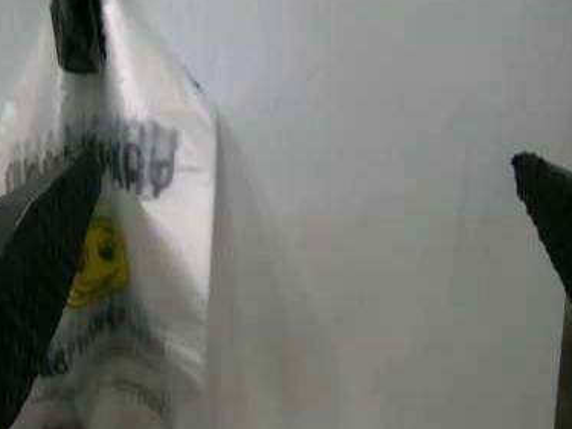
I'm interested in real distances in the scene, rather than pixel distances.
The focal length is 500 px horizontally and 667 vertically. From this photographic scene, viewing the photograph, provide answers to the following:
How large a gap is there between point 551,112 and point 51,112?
1.683 feet

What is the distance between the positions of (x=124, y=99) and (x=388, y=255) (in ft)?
1.003

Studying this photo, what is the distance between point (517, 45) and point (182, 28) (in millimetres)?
346

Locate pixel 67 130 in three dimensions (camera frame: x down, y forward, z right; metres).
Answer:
(-0.061, 0.467, -0.213)

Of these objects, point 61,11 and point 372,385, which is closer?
point 61,11

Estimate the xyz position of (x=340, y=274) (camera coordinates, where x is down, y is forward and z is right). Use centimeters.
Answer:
(4.8, 55.9, 5.9)

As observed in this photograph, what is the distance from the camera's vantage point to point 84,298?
0.518 metres

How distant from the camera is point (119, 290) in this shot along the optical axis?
53.9 cm

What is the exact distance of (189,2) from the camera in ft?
1.611

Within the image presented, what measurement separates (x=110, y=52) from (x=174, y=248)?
6.19 inches

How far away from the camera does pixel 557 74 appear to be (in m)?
0.527

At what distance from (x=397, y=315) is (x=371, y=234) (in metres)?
0.078

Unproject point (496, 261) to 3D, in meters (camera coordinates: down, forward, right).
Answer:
(0.038, 0.565, 0.230)

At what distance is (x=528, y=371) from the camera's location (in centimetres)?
59.5

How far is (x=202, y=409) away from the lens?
0.481m

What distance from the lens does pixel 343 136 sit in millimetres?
527

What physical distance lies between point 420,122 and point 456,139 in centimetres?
4.2

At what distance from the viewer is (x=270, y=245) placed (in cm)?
54.9

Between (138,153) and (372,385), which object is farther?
(372,385)

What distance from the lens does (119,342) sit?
55.7 cm

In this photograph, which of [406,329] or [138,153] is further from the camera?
[406,329]
